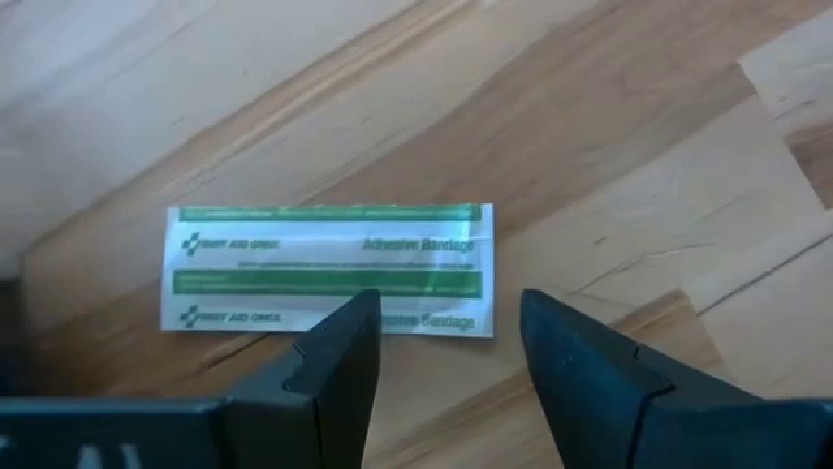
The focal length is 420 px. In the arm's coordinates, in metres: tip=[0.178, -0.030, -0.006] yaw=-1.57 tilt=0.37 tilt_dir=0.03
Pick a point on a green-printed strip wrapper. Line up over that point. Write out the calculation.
Green-printed strip wrapper: pixel (267, 265)
Going straight down, the gripper lands at: (456, 308)
Offset right in the picture ≈ -0.053 m
Offset up in the picture ≈ 0.012 m
Picture right, in the arm's axes = (cos(yaw), sin(yaw)) = (cos(-1.57), sin(-1.57)) = (0.001, -1.000)
Picture up, in the arm's axes = (-sin(yaw), cos(yaw)) = (1.000, 0.001)
Move = offset right × picture right + offset up × picture up = -0.053 × (0.001, -1.000) + 0.012 × (1.000, 0.001) = (0.012, 0.053) m
Target = tip + move = (0.178, -0.030) + (0.012, 0.053) = (0.190, 0.023) m
Length of the move = √(0.012² + 0.053²) = 0.054 m
Lined up before the move (within 0.02 m)? 0.054 ≥ 0.02, so no
